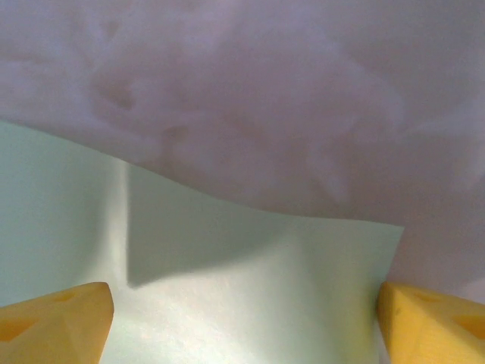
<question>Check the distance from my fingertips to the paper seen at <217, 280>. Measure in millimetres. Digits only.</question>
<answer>10</answer>
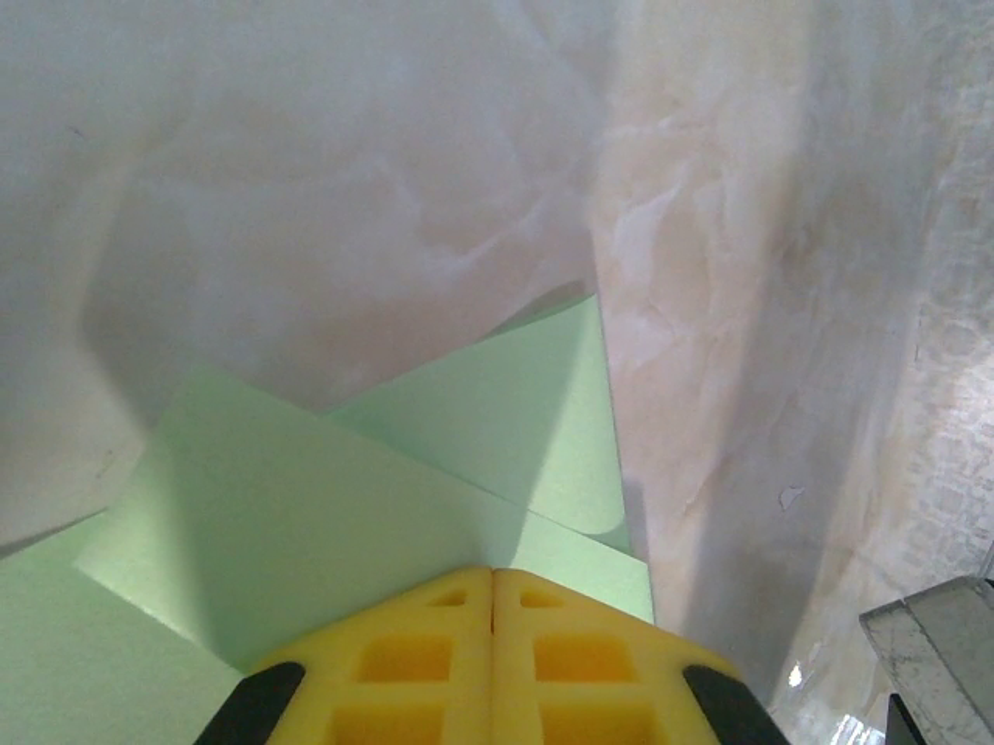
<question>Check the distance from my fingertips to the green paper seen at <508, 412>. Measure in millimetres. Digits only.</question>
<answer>29</answer>
